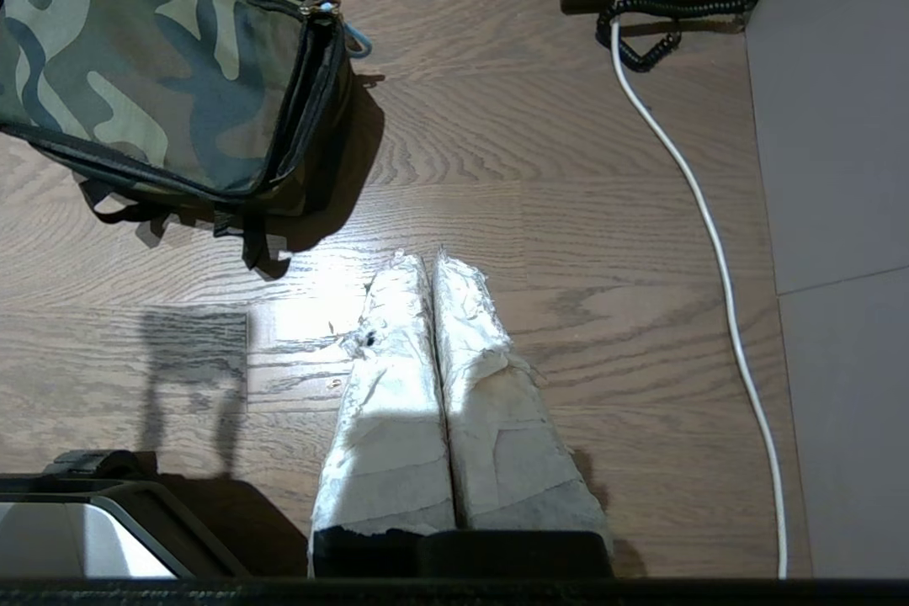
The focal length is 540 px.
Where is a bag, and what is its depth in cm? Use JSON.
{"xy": [178, 95], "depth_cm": 49.5}
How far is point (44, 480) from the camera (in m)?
0.415
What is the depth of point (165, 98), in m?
0.495
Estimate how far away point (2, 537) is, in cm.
36.9
